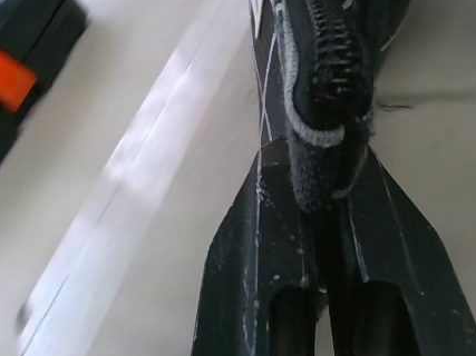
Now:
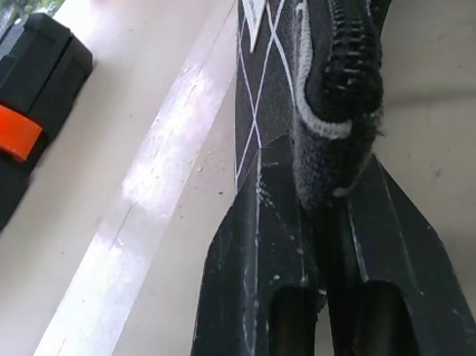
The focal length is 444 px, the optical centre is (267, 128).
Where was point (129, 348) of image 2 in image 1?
[142, 286]
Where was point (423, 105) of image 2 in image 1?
[438, 73]
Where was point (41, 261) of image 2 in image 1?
[37, 209]
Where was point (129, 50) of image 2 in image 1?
[128, 11]
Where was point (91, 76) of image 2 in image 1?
[85, 34]
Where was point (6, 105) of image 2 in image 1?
[2, 50]
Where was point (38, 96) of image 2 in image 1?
[32, 47]
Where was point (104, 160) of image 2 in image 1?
[104, 114]
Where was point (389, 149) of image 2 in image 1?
[406, 110]
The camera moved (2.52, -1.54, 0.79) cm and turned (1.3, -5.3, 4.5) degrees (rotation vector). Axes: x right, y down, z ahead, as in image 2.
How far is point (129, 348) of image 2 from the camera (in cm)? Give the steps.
Match in image 1: (142, 286)
Lens distortion: small
Corrected for the turn = (142, 286) rotated by (-1.3, 5.3, -4.5) degrees = (197, 302)
Disparity in x = 197 − 129 = 68 px
Pixels from centre = 197 − 267 = -70 px
Depth = (focal length × move right − pixels from centre × move ahead) ÷ disparity = (444 × 2.52 − (-70) × 0.79) ÷ 68 = (1118.88 − (-55.3)) ÷ 68 = 1174.18 ÷ 68 = 17.3 cm
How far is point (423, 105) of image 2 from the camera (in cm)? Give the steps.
Match in image 1: (438, 73)
Lens distortion: small
Corrected for the turn = (438, 73) rotated by (-1.3, 5.3, -4.5) degrees = (482, 66)
Disparity in x = 482 − 423 = 59 px
Pixels from centre = 482 − 267 = 215 px
Depth = (focal length × move right − pixels from centre × move ahead) ÷ disparity = (444 × 2.52 − 215 × 0.79) ÷ 59 = (1118.88 − 169.85) ÷ 59 = 949.03 ÷ 59 = 16.1 cm
